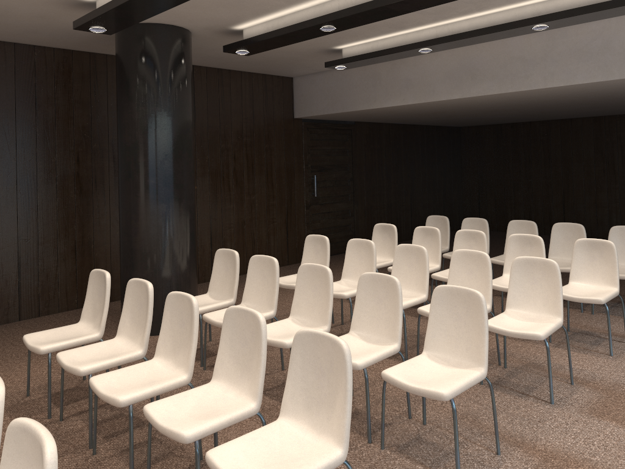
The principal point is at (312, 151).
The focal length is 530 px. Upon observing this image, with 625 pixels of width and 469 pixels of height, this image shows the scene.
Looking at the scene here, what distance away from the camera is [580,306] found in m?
5.95

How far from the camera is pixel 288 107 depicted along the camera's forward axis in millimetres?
9015

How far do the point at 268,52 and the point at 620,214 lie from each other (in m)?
7.87

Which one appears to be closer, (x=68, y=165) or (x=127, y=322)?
(x=127, y=322)

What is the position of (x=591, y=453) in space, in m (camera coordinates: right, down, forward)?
(1.57, 1.70, 3.01)

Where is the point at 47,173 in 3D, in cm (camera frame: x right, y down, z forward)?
(-311, 26, 629)

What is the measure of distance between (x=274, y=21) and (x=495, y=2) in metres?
2.15

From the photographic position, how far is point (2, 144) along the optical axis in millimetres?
5969

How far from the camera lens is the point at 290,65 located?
7.97 metres

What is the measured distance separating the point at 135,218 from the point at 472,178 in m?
9.19

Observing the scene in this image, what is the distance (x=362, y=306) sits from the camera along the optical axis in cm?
379

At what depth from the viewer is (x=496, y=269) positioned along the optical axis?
811cm

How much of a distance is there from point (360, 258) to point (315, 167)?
4.14 metres

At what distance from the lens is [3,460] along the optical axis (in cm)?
171

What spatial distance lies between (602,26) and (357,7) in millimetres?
2949

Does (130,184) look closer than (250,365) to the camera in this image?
No

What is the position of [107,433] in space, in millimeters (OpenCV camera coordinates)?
(-1304, 1791, 3405)

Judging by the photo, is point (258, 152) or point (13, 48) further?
point (258, 152)

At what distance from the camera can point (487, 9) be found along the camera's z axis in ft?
17.4

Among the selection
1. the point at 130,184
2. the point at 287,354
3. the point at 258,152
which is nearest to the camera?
the point at 287,354

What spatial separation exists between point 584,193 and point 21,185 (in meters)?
10.1

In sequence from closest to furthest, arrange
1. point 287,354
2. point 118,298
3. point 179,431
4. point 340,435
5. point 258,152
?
point 340,435, point 179,431, point 287,354, point 118,298, point 258,152

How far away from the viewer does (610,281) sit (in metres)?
4.84
